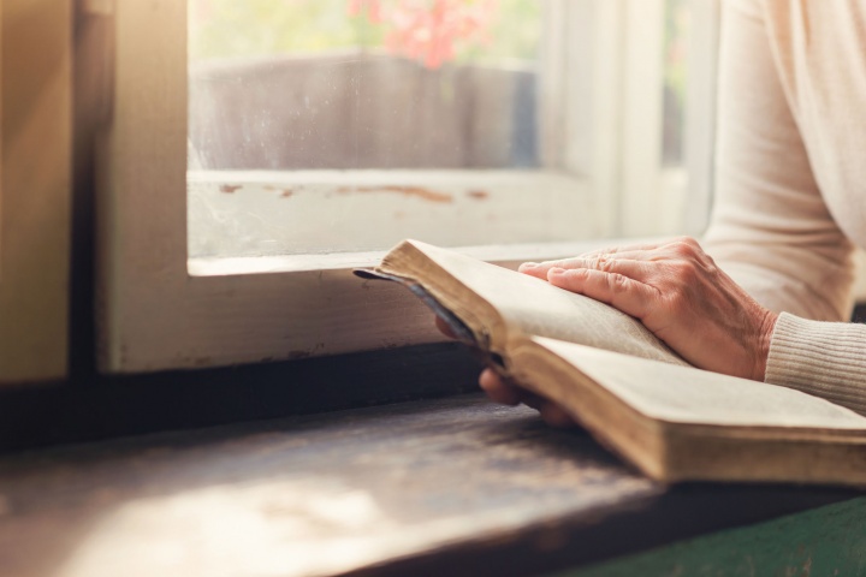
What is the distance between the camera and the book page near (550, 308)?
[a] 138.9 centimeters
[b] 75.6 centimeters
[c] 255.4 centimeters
b
